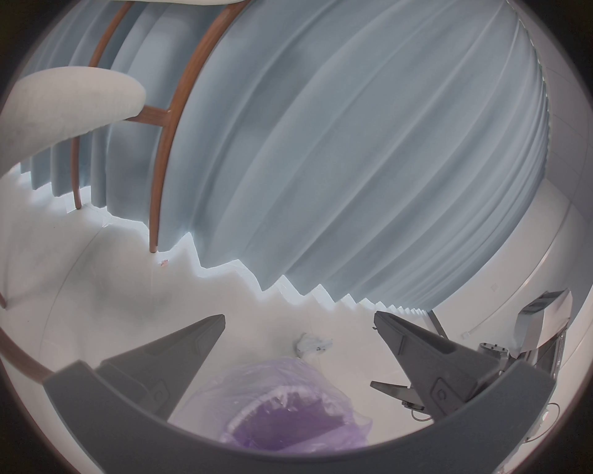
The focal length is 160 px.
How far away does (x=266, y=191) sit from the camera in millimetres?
386

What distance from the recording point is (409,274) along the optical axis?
31.60 inches

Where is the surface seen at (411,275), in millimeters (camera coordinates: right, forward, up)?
(683, 811, -223)

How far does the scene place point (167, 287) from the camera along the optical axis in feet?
1.186

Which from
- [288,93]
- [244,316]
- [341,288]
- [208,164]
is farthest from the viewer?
[341,288]

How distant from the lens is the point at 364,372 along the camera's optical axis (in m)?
0.532

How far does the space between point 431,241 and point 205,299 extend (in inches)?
36.27

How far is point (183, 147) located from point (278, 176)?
0.718 ft

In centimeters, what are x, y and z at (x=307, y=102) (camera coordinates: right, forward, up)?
(2.0, 23.6, 24.6)

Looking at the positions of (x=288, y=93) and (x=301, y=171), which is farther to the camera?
(x=301, y=171)

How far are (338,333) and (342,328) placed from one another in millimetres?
44

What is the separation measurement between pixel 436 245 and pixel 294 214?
76.3 centimetres

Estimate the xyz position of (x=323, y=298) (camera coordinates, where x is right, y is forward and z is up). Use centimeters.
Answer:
(12.9, 74.2, -29.8)

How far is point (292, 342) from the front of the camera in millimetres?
485

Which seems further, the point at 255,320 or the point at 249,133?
the point at 255,320

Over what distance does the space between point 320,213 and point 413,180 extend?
29.0cm

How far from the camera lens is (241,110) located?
308 millimetres

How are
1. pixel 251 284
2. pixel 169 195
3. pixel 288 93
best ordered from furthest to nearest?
pixel 251 284 > pixel 169 195 > pixel 288 93

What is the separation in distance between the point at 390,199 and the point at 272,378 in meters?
0.497

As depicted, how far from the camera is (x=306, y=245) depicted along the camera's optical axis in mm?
429

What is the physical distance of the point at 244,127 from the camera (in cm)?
31.5

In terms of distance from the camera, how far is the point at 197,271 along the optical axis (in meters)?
0.461
